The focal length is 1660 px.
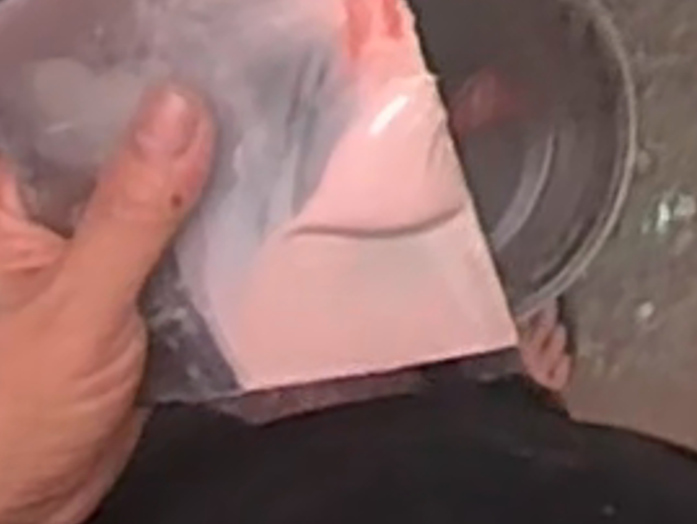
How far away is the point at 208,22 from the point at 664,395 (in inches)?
44.35

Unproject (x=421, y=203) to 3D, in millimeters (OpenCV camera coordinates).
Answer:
(17, -14, 398)

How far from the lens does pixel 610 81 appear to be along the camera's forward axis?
3.742 ft

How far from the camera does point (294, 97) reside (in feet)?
1.264

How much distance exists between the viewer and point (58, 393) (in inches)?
14.69

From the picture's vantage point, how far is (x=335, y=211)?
40.1 cm

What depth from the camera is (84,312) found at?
37.1 cm

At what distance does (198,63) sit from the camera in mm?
377

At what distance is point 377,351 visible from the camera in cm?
42.0

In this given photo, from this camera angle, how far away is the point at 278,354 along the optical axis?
41.8 cm

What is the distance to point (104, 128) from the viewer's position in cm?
38.2

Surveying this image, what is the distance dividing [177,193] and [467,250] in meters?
0.079

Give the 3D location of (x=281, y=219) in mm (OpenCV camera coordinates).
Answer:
(-16, -10, 400)

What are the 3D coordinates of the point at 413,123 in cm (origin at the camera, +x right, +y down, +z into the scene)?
(1.5, -3.2, 39.0)
